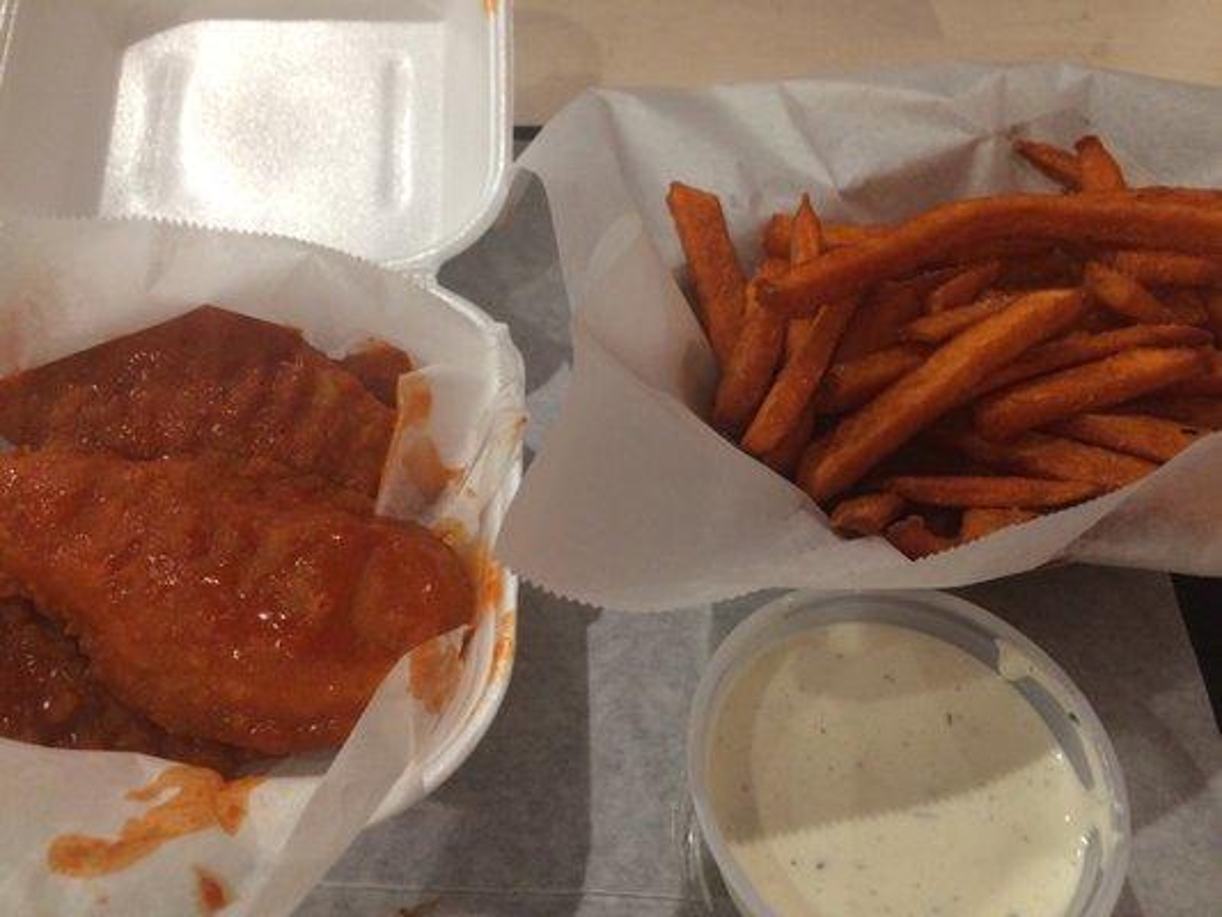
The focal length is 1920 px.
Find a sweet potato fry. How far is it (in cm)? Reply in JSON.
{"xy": [934, 388], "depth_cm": 34.0}
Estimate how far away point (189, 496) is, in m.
0.34
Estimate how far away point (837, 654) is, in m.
0.35
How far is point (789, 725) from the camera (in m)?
0.34
